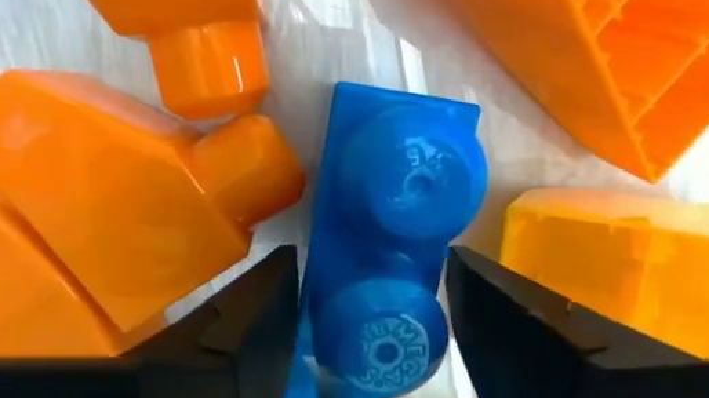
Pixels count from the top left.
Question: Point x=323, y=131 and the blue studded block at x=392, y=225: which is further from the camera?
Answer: point x=323, y=131

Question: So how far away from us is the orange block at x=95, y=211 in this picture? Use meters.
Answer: about 0.102 m

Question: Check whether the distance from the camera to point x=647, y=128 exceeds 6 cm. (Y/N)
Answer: Y

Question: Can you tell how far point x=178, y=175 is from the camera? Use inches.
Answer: about 4.0 in

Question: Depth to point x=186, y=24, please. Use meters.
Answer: about 0.096 m

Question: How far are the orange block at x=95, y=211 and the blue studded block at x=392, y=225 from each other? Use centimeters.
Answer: about 7.0 cm

